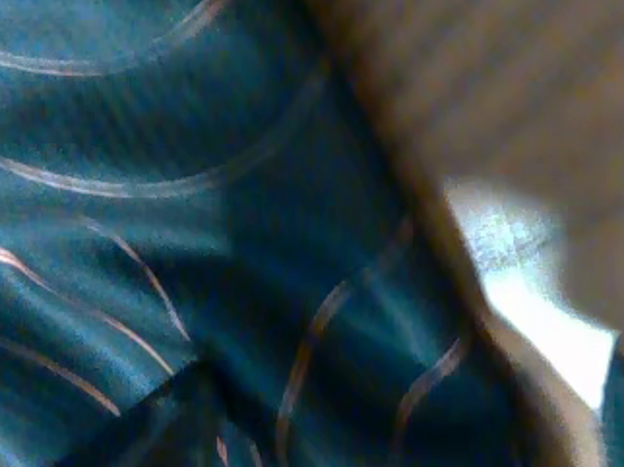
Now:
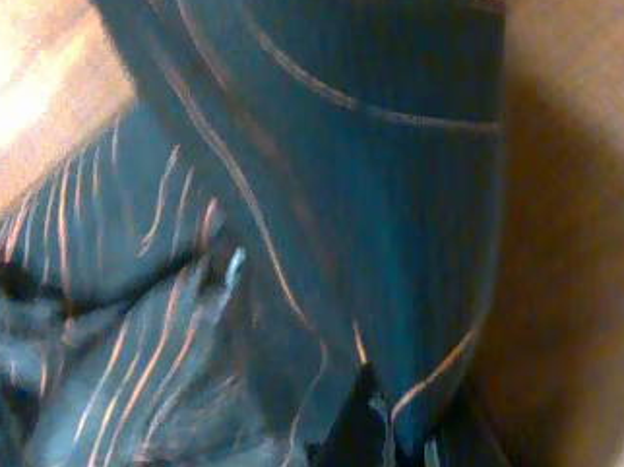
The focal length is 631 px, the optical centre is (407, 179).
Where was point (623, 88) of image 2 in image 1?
out of view
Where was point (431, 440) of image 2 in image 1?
on the gripper
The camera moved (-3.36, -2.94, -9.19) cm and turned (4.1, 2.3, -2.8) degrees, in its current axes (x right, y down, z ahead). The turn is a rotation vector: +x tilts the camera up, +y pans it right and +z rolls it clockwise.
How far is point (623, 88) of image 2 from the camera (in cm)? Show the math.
Same point in image 1: out of view, so can't triangulate
Depth ≈ 16.2 cm
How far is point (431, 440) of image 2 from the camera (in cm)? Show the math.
Same point in image 1: it moves with the camera, so can't triangulate
Depth ≈ 7.2 cm
